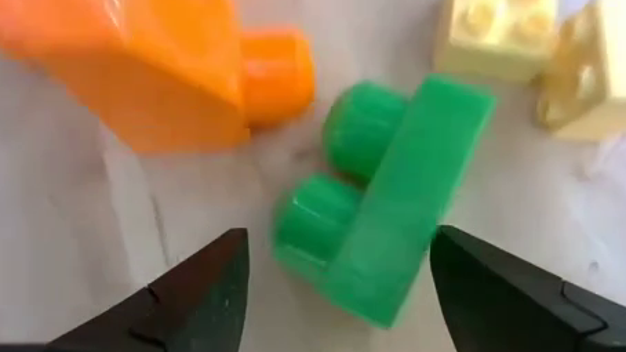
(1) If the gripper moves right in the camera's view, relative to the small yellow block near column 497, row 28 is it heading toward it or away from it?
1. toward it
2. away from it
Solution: 1
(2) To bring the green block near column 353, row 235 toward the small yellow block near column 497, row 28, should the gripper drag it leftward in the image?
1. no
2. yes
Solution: 1
